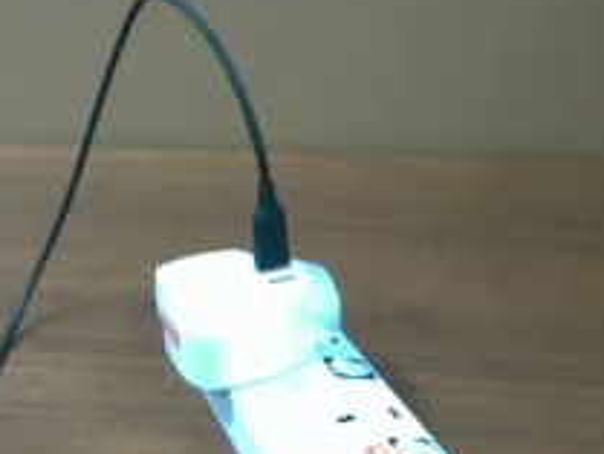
[request] how far away is the point at (426, 365) from the camera in this shot
I need it in m. Reply in plain English.
[reply] I'd say 0.432m.
[request] What's the distance from my viewpoint to the socket @ (330, 440)? I need it in m. Reply in plain English.
[reply] It's roughly 0.349m from the lens.
[request] I wonder if the point at (134, 195) is further away from the camera than the point at (588, 328).
[reply] Yes
[request] The point at (128, 310) — depth? I need it in m. Reply in plain English.
[reply] Approximately 0.465m.
[request] How far from the camera would you say the point at (21, 172) is? I need it in m. Reply in plain English.
[reply] I'd say 0.607m.
